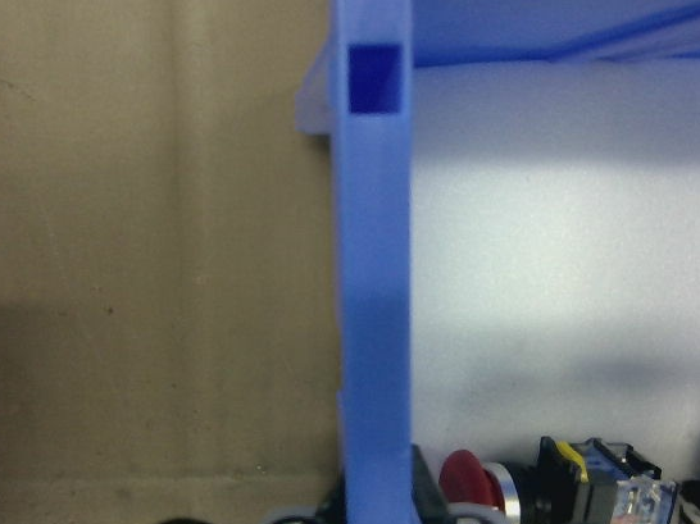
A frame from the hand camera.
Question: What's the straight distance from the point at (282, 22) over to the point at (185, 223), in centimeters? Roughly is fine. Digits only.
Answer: 8

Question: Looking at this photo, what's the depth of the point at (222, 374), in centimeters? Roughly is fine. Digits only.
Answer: 25

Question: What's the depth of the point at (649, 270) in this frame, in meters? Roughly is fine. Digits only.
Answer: 0.25

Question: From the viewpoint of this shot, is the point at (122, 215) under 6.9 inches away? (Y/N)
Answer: N

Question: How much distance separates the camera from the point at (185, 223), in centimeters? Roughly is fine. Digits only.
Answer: 23

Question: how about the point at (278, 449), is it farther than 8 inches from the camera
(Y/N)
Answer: Y

